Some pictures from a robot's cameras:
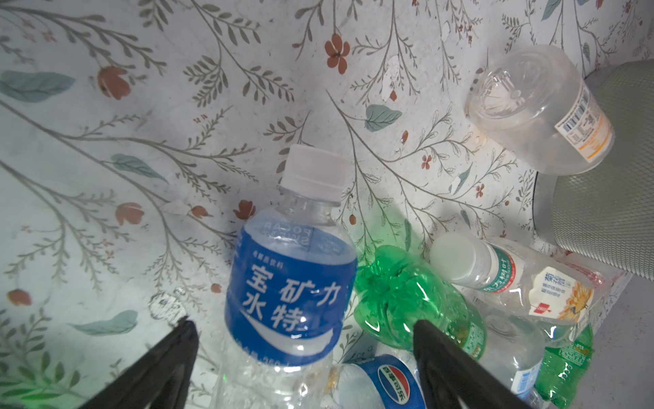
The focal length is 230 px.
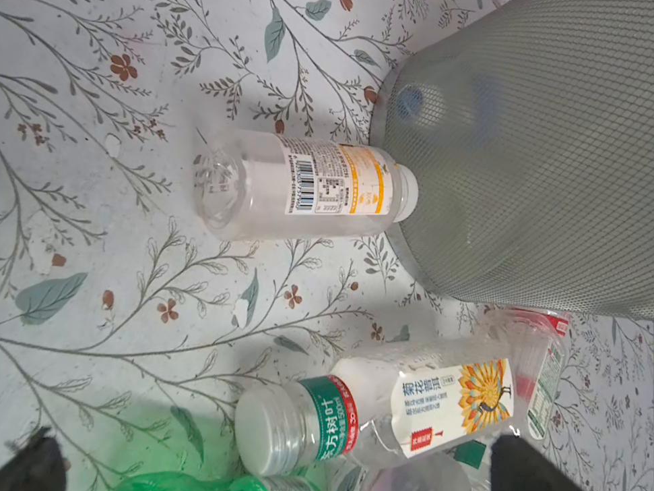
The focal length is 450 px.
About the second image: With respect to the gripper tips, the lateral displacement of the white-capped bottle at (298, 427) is 1.0 centimeters right.
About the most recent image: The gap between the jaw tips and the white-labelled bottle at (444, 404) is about 21.7 centimeters.
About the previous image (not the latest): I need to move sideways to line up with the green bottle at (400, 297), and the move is 5.9 centimeters right.
